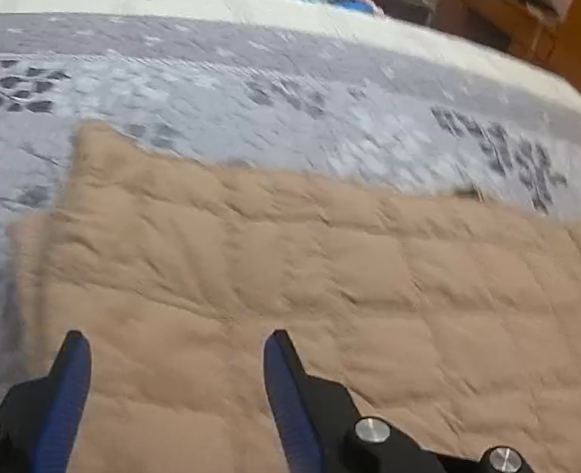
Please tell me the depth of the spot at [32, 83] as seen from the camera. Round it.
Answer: The depth is 36 cm.
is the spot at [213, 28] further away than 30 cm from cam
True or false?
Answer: True
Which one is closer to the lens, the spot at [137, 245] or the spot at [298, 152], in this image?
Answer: the spot at [137, 245]
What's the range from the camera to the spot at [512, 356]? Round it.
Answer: Depth: 26 cm.
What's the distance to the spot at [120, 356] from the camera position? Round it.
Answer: The camera is 17 cm from the spot at [120, 356].
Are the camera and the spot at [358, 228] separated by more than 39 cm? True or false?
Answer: False
